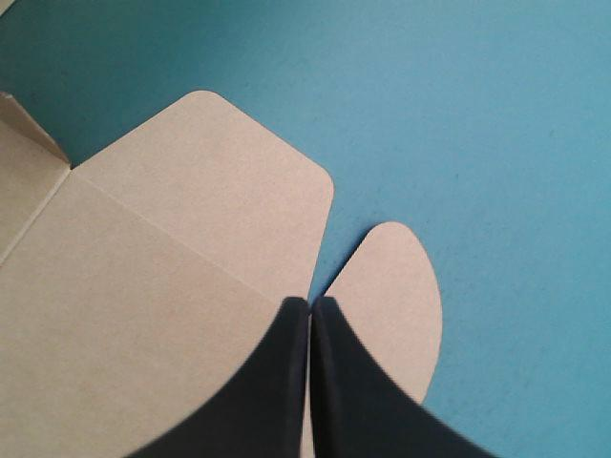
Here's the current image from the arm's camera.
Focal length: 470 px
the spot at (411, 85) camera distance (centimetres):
35.8
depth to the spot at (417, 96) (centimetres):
35.8
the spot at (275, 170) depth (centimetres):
33.4
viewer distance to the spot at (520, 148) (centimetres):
36.7
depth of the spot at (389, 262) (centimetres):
33.9
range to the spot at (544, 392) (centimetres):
34.6
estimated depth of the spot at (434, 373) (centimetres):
33.5
